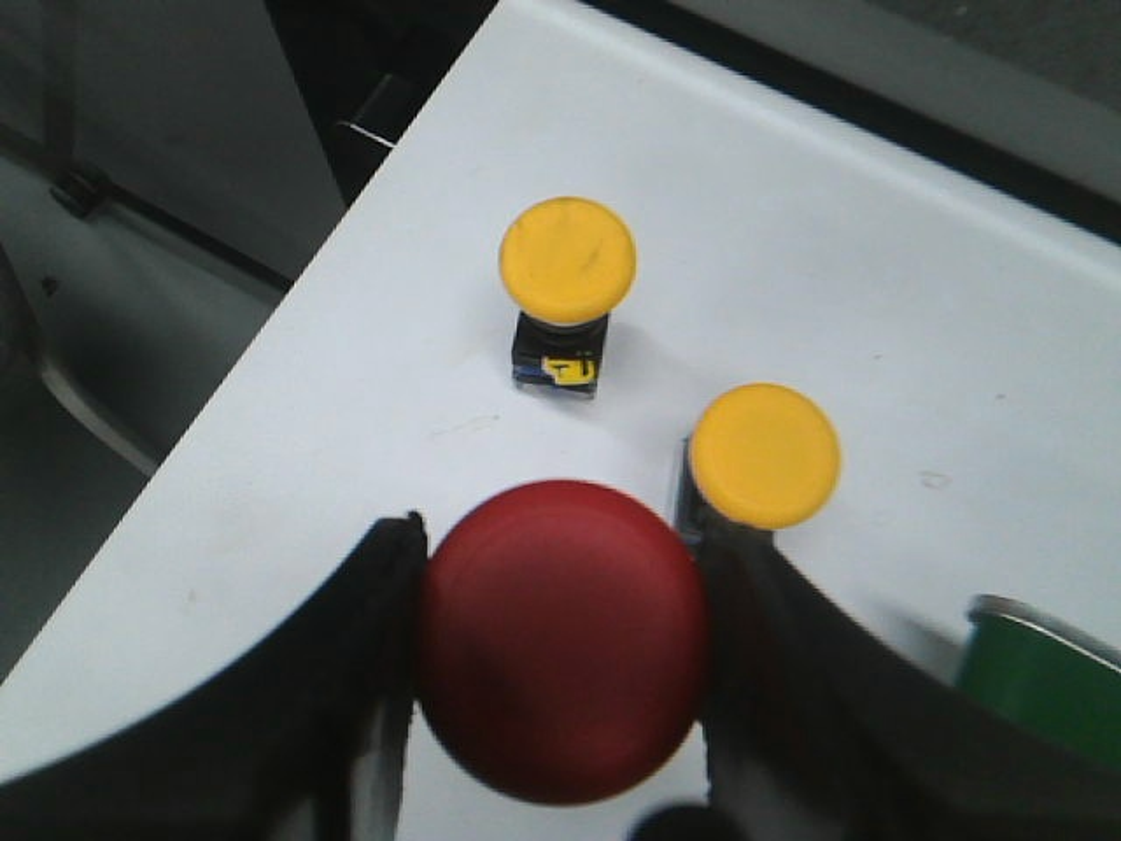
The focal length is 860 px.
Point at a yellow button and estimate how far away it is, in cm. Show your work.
Pixel: (566, 258)
Edges: (500, 260), (634, 260)
Span in the image = 634 - 500 = 134 px
Physical span ≈ 3.7 cm
Depth = focal length · physical span / span in the image = 860 · 3.7 / 134 = 23.7 cm
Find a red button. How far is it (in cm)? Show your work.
Pixel: (566, 621)
Edges: (563, 480), (563, 803)
Span in the image = 803 - 480 = 323 px
Physical span ≈ 4.0 cm
Depth = focal length · physical span / span in the image = 860 · 4.0 / 323 = 10.7 cm
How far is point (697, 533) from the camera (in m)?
0.249
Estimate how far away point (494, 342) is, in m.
0.307
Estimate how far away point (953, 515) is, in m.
0.290
